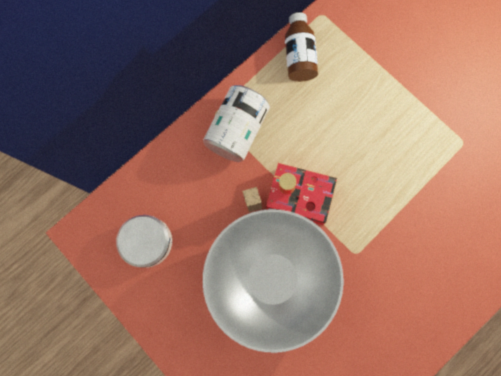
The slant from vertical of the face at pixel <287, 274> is 90 degrees.
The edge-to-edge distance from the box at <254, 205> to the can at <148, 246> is 13.6 centimetres.
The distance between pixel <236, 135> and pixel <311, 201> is 16.0 centimetres.
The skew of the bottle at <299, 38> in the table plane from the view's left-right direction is 86 degrees.
